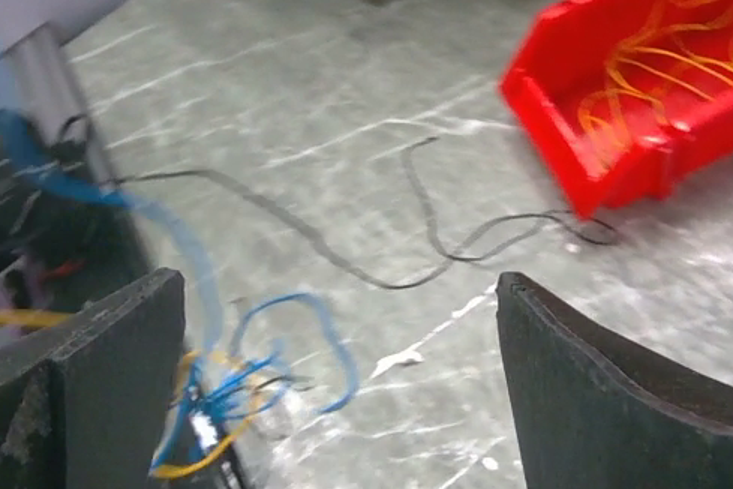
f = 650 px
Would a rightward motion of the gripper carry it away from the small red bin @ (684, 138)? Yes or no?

no

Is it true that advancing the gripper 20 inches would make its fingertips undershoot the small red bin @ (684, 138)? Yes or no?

no

